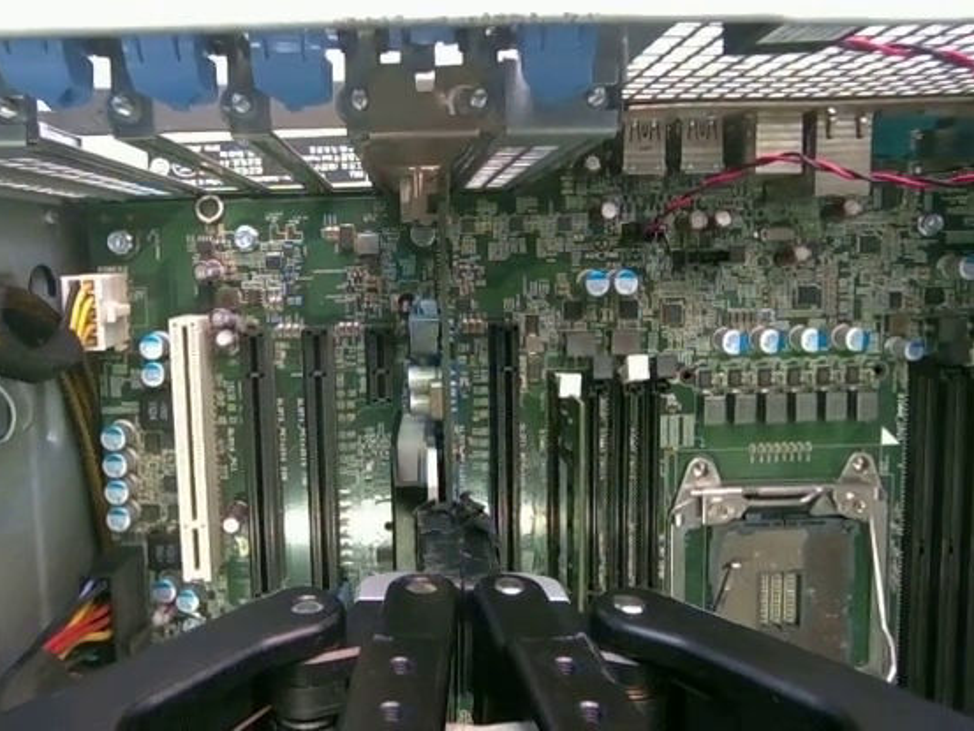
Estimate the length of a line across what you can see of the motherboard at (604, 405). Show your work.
True size ~ 27.4 cm
Edge pixels: (100, 376), (905, 423)
Size in pixels = sqrt((905 - 100)**2 + (423 - 376)**2) = 806 px
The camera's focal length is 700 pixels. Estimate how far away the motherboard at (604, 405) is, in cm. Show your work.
Distance from the camera = focal length * true size / size in pixels = 700 * 27.4 / 806 = 23.8 cm
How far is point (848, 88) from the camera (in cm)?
18.3
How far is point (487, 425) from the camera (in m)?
0.233
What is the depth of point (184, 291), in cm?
22.9
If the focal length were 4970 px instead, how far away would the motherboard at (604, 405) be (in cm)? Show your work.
Distance from the camera = focal length * true size / size in pixels = 4970 * 27.4 / 806 = 169.0 cm
